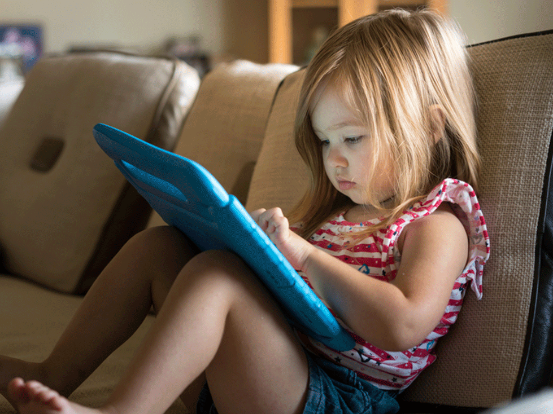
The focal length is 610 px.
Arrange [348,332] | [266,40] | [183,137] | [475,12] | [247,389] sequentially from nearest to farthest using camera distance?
[247,389]
[348,332]
[183,137]
[475,12]
[266,40]

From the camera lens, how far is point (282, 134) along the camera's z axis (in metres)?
0.99

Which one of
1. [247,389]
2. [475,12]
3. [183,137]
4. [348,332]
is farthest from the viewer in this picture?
[475,12]

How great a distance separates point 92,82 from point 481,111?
2.99 feet

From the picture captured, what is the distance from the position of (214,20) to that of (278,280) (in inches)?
122

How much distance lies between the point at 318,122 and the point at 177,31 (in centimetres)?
291

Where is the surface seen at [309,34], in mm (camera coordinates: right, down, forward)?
(170, -904, 3201)

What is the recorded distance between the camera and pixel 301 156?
0.91 m

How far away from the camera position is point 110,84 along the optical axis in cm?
135

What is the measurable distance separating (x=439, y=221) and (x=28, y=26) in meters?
3.36

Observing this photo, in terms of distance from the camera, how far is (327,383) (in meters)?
0.70

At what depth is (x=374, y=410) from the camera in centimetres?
73

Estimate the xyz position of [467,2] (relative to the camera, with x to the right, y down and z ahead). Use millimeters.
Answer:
(893, -959, 2903)

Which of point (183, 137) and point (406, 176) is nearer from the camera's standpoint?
point (406, 176)

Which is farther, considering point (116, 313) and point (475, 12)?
point (475, 12)

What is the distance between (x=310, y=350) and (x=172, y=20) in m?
3.06

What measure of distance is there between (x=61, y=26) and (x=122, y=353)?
3.03 metres

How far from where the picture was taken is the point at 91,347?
74 cm

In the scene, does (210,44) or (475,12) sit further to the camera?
(210,44)

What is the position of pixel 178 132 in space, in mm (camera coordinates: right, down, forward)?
(-213, -162, 1315)

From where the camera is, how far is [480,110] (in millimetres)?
822

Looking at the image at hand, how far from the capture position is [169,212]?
2.45ft

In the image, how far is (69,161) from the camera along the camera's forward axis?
1320mm
